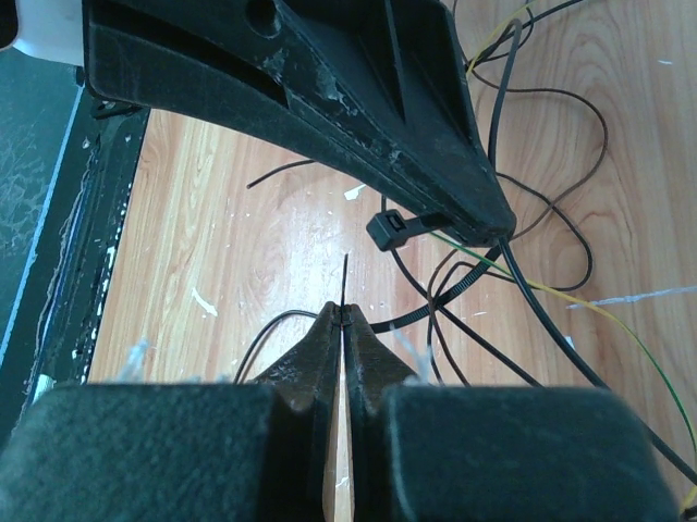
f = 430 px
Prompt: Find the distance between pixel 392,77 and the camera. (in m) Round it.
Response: 0.11 m.

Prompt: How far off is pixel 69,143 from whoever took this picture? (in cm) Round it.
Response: 46 cm.

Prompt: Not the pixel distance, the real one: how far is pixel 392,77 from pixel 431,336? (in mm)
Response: 165 mm.

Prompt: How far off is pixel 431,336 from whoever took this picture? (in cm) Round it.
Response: 24 cm.

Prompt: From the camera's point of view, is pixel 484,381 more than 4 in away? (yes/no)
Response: Yes.

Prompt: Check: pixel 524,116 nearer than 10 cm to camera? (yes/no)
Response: No.

